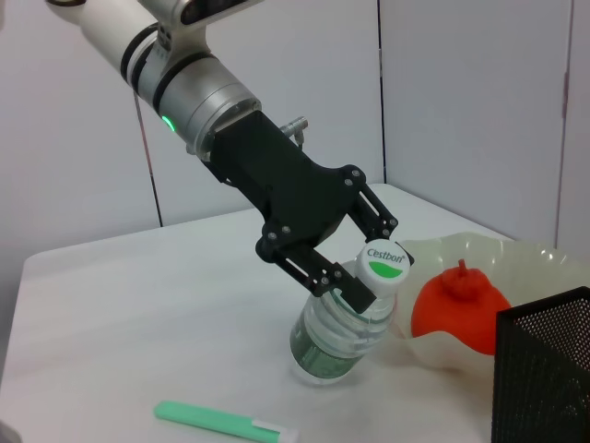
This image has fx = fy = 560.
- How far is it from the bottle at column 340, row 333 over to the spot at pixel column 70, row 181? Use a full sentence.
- The bottle at column 340, row 333 and the spot at pixel column 70, row 181 are 581 mm apart.
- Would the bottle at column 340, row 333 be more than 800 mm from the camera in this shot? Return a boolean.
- false
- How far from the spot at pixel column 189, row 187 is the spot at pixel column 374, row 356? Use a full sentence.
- Between the spot at pixel column 374, row 356 and the spot at pixel column 189, row 187, the distance is 492 mm.
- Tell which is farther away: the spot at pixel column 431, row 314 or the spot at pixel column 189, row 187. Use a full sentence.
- Ranking the spot at pixel column 431, row 314 and the spot at pixel column 189, row 187 by depth, the farther comes out as the spot at pixel column 189, row 187.
